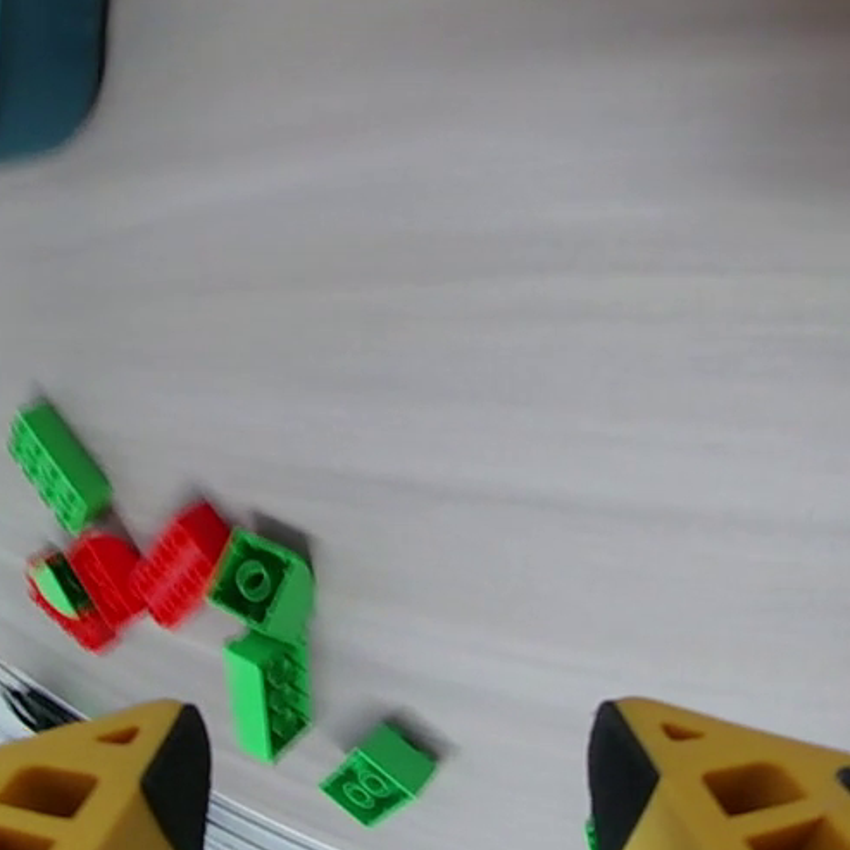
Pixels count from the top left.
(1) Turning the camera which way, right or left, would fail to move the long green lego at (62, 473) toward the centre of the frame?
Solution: Right
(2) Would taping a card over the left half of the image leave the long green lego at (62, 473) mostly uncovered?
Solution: No
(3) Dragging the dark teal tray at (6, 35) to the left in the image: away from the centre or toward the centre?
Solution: Away from the centre
